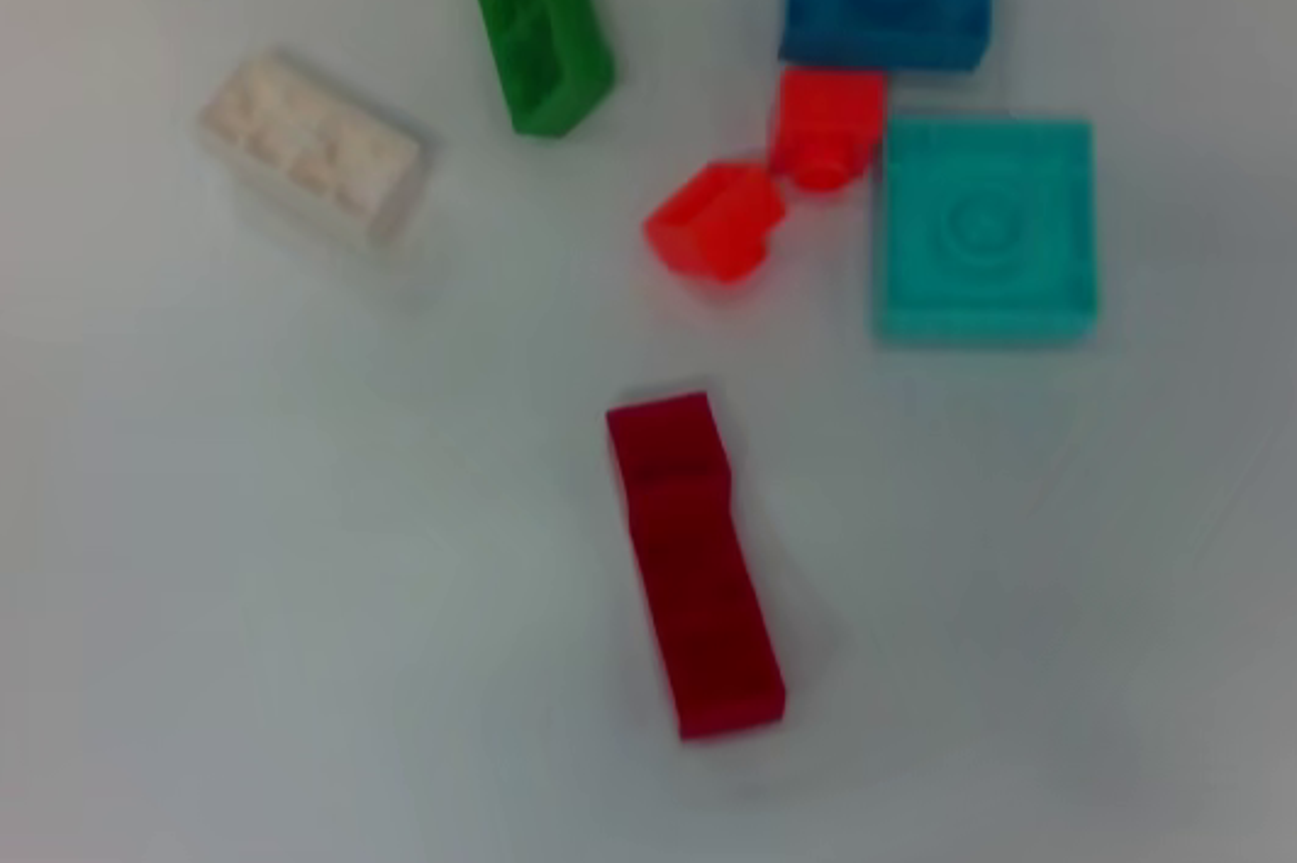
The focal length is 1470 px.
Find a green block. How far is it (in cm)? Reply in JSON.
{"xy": [537, 3], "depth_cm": 23.2}
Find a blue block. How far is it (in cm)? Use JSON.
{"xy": [869, 8], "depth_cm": 23.5}
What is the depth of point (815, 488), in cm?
22.8
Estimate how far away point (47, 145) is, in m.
0.241
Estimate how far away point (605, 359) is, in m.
0.233
